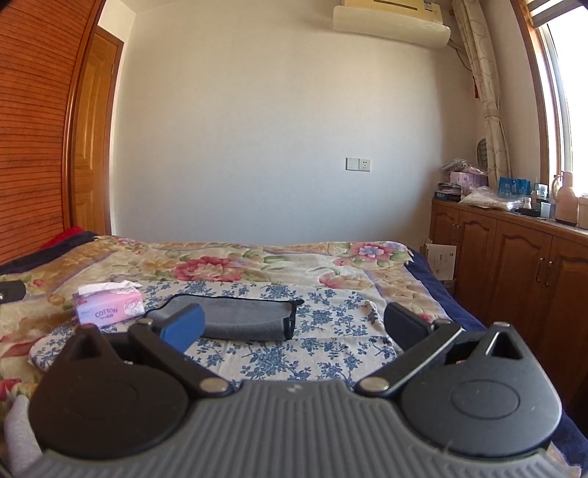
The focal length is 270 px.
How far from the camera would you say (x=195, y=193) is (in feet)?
5.995

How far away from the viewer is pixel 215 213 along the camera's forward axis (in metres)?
1.857

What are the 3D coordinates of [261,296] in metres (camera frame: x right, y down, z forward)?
(-0.086, 0.139, 0.665)

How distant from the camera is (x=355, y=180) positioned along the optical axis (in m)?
1.795

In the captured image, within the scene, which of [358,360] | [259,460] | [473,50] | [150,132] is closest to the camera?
[259,460]

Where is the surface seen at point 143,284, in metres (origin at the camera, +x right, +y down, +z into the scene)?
(-0.433, 0.125, 0.681)

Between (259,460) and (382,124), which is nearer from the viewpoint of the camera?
(259,460)

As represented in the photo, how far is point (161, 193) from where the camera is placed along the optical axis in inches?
72.03

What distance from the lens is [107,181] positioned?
173.7 centimetres

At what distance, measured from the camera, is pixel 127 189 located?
5.978ft

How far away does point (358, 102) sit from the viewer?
167.1 centimetres

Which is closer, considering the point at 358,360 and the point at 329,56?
the point at 358,360

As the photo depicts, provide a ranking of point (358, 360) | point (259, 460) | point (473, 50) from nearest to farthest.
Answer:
1. point (259, 460)
2. point (358, 360)
3. point (473, 50)

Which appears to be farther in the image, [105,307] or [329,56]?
[329,56]

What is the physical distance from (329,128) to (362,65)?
1.840 feet

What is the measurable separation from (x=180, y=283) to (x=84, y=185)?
1497 mm

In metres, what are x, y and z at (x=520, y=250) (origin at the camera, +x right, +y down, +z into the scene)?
(0.983, 0.041, 0.888)

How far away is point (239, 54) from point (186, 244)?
1.424 metres

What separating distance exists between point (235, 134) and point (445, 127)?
5.023 feet

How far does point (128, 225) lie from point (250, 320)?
1.876 m

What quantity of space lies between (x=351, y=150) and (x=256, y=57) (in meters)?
0.956

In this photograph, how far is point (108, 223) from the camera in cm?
180.1

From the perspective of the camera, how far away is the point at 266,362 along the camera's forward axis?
0.398 metres
